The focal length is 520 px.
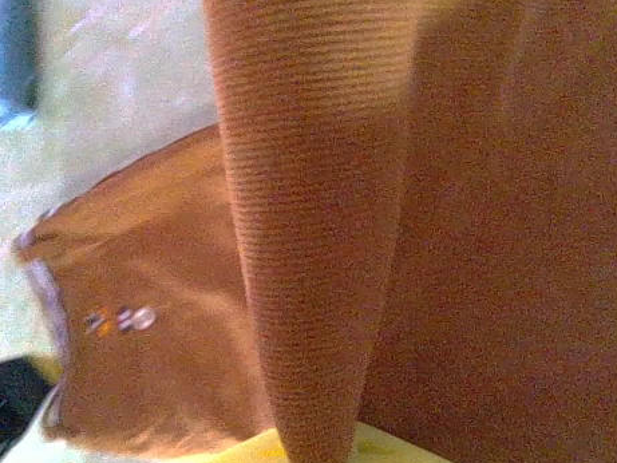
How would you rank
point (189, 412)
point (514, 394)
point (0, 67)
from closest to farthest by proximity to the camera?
1. point (514, 394)
2. point (189, 412)
3. point (0, 67)

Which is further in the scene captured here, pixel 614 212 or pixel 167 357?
pixel 167 357

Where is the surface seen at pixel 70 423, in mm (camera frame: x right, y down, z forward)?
(-193, 156, 417)

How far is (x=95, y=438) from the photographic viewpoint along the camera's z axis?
0.409 metres

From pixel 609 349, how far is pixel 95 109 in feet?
1.357

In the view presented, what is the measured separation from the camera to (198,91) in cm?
39.0

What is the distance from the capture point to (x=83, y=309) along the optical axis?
398mm

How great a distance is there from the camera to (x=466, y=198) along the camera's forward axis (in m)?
0.185

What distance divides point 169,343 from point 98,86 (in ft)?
0.737

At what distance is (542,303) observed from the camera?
0.181m

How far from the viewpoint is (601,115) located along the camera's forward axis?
0.192 metres

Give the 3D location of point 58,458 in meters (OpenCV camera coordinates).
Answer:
(-0.249, 0.226, 0.511)

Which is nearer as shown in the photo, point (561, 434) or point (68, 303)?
point (561, 434)

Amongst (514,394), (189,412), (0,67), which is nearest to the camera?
(514,394)

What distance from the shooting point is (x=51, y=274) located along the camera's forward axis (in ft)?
1.329

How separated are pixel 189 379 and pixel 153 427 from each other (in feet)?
0.177

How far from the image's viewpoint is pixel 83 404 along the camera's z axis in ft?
1.346

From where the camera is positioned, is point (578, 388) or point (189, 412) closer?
point (578, 388)

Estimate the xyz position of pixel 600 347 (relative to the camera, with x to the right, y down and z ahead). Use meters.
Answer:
(0.103, 0.041, 0.180)

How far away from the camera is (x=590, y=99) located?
0.193m

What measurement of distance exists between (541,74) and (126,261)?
0.966 feet

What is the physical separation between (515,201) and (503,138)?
0.023 meters

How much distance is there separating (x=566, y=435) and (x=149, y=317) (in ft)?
0.949
